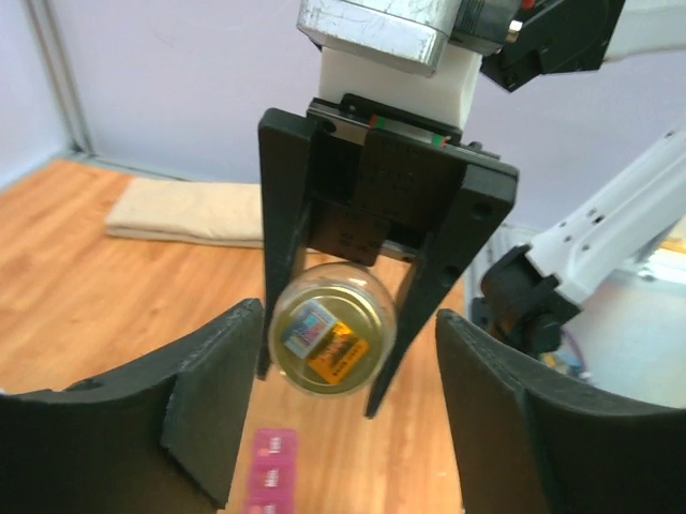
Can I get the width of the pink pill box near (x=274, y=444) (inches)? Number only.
1.0
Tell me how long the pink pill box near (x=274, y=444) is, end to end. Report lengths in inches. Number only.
1.5
